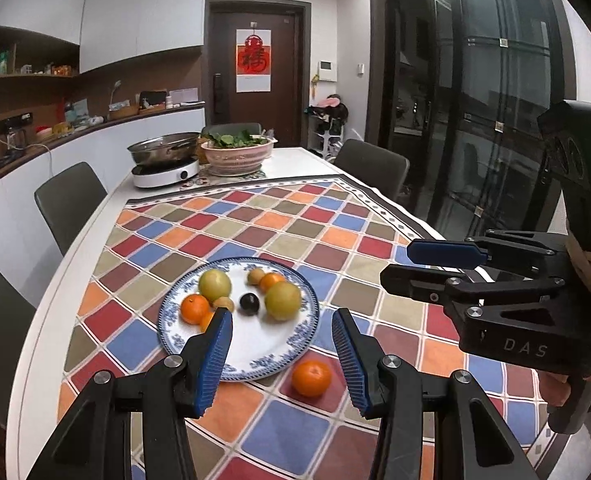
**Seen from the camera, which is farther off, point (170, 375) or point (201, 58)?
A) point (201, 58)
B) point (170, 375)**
A)

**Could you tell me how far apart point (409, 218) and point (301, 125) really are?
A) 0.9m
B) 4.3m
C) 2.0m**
C)

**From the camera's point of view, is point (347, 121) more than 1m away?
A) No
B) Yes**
B)

